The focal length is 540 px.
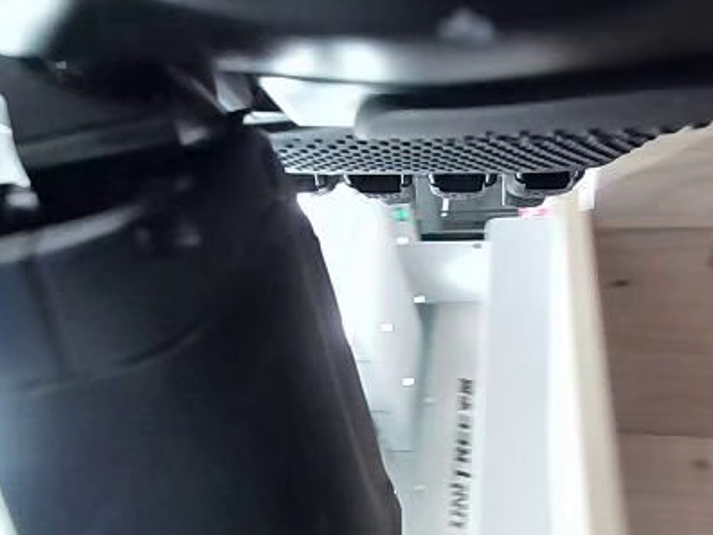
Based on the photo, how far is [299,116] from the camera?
0.063 metres

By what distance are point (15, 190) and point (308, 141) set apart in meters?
0.035

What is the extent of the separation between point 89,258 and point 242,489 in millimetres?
28

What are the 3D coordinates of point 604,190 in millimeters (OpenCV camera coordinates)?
(148, -46, 324)

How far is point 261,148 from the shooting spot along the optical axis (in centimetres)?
6.4

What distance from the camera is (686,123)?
0.060 m

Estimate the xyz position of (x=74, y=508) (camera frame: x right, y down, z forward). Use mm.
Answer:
(-31, 27, 61)

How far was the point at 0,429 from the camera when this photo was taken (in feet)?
0.206

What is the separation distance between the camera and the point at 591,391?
9.50 inches

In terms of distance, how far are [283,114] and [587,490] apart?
0.704 ft

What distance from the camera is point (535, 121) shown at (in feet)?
0.199

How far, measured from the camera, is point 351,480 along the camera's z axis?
0.061 meters

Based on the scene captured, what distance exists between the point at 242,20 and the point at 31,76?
0.022 meters

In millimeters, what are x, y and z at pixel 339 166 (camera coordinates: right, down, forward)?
(-3, -17, 93)

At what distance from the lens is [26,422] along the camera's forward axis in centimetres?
6.2

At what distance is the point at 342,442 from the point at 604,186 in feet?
1.010

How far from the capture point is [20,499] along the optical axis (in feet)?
0.207
